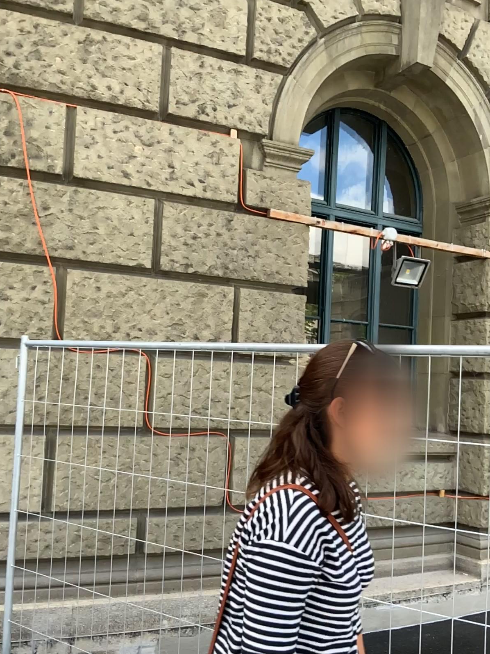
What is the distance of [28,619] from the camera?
376cm

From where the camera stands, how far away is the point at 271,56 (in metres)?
4.68

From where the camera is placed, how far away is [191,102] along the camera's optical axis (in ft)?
14.4

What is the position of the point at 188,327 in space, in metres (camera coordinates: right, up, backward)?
(-0.37, 0.00, -4.28)

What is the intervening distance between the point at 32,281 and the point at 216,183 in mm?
1371

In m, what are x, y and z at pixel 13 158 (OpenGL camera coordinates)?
(-1.37, 1.00, -3.94)

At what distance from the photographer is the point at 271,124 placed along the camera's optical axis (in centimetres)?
464

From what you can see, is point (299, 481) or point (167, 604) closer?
point (299, 481)

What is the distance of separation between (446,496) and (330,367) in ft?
3.68

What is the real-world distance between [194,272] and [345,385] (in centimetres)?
312

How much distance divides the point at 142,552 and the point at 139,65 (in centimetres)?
309

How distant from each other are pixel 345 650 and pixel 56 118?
3.65 m

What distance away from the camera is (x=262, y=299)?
15.0 feet

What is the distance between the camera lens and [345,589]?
4.32ft

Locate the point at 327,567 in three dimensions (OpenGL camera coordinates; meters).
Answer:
(0.16, -0.47, -1.27)

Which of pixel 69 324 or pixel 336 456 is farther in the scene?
pixel 69 324

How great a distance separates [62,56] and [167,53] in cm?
67

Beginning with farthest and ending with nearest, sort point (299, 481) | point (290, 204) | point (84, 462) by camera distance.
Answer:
point (290, 204) → point (84, 462) → point (299, 481)

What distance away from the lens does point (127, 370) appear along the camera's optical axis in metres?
4.04

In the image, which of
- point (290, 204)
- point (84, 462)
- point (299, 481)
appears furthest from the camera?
point (290, 204)

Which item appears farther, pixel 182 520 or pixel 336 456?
pixel 182 520

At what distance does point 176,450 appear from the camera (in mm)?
4160

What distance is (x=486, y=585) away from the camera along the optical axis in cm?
210
